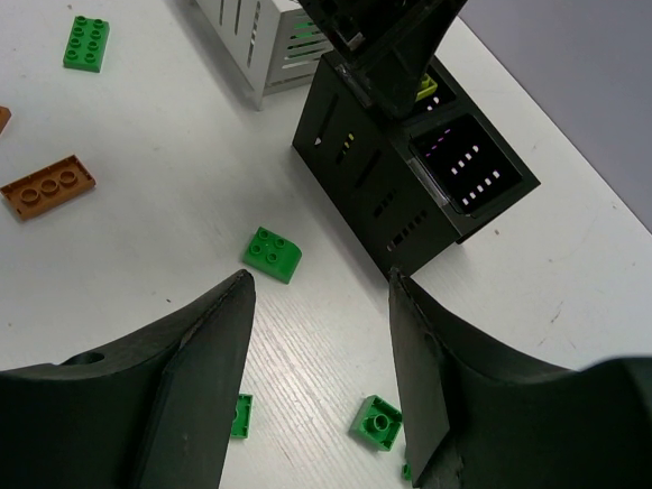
Relative to the gripper, is the white container located at column 275, row 45 positioned on the left or the right in this image?
1: left
2: right
=> 1
To bring the small square green lego located at column 377, row 422 over to the white container located at column 275, row 45, does the robot need to move it down or up in the image?
1: up
2: down
=> 1
For avoiding the small square green lego located at column 377, row 422, which lateral direction is correct for the gripper?
1: right
2: left
=> 2
